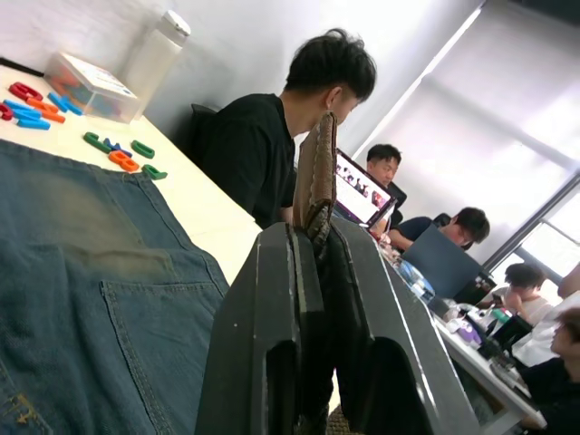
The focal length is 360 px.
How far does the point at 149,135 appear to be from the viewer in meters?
0.728

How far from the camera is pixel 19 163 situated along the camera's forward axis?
37.3 centimetres

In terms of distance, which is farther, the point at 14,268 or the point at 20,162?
the point at 20,162

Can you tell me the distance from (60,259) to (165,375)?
0.129 m

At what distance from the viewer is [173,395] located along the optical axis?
0.270 meters

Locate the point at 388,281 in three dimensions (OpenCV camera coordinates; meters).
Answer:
(0.019, 0.012, 0.067)

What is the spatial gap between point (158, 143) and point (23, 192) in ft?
1.343

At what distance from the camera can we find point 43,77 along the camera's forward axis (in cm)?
59.8

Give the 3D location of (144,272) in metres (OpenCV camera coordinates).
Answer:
(-0.146, 0.057, 0.359)

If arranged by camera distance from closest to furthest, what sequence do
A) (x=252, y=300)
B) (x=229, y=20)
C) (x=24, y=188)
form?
(x=252, y=300)
(x=24, y=188)
(x=229, y=20)

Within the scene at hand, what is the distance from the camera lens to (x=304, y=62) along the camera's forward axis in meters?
0.957

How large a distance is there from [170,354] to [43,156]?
0.282m

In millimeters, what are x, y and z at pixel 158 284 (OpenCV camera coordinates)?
(-133, 69, 360)

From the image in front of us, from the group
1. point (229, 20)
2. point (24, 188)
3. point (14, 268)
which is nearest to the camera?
point (14, 268)

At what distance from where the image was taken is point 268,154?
884 millimetres

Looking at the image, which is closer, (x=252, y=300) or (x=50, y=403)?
(x=252, y=300)

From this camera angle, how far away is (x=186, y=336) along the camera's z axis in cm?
33.3

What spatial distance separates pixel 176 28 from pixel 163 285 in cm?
54.4

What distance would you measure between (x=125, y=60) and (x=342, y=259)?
79.3cm

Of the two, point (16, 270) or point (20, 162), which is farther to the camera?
point (20, 162)

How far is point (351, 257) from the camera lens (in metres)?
0.070

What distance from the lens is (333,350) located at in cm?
6.6

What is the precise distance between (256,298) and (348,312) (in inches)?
0.64
